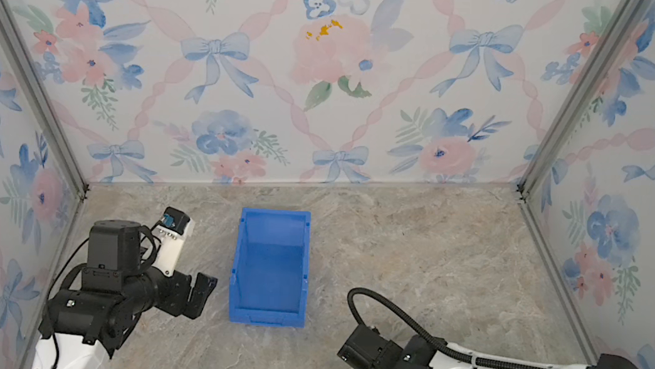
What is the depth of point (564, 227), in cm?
110.6
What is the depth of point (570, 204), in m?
1.090
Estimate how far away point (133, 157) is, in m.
1.197
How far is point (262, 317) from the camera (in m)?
0.940
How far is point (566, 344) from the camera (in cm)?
95.5
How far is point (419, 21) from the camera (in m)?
0.930
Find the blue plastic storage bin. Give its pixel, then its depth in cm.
(278, 242), 110.8 cm
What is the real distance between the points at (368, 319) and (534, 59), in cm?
64.9
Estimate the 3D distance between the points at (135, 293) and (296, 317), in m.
0.398
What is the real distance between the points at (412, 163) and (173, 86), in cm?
62.5
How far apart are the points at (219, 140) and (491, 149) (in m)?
0.677
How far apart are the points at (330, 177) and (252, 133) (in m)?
0.248
